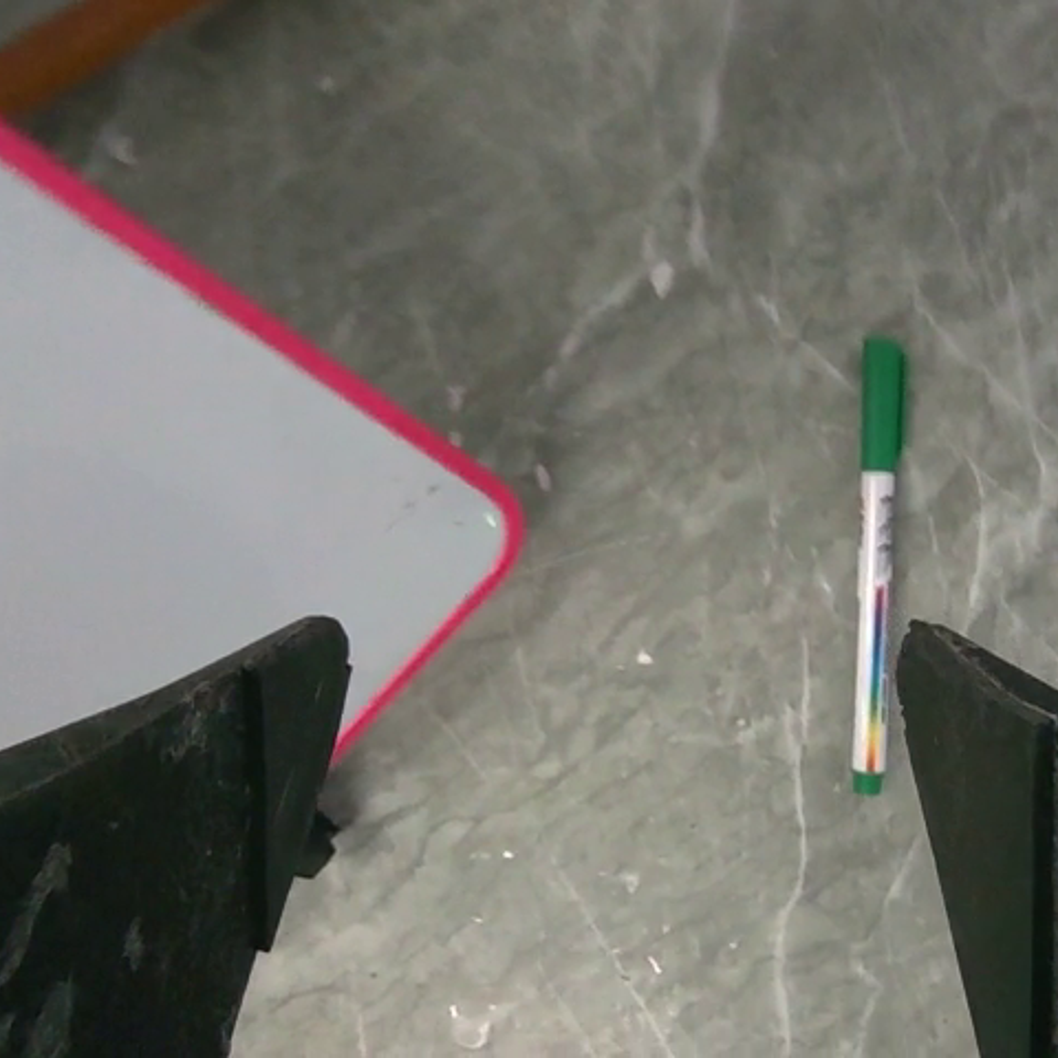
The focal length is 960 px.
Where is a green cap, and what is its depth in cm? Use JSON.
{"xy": [884, 362], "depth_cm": 29.4}
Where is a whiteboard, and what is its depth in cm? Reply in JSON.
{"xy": [60, 479], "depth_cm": 20.3}
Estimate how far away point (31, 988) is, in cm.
7.5
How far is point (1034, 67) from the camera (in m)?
0.299
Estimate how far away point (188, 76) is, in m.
0.326
